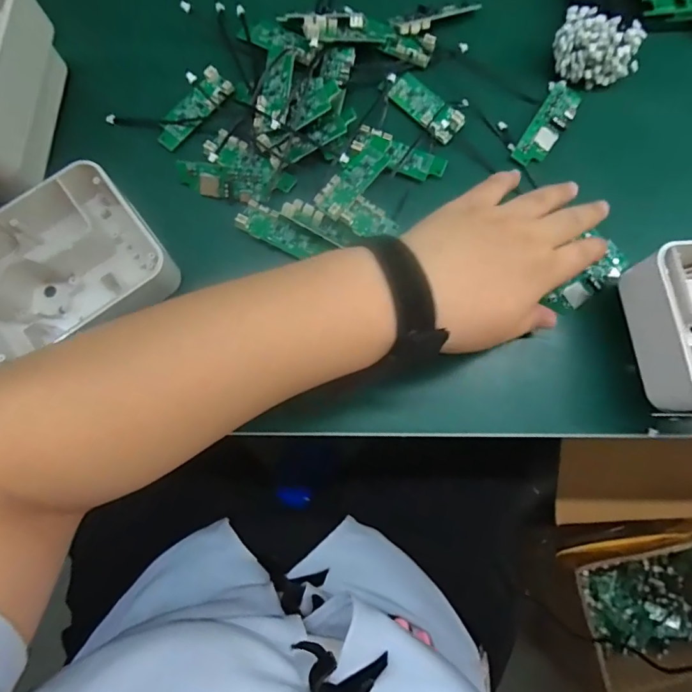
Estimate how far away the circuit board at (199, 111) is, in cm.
35.1
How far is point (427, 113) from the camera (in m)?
0.34
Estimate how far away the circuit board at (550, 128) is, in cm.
35.0
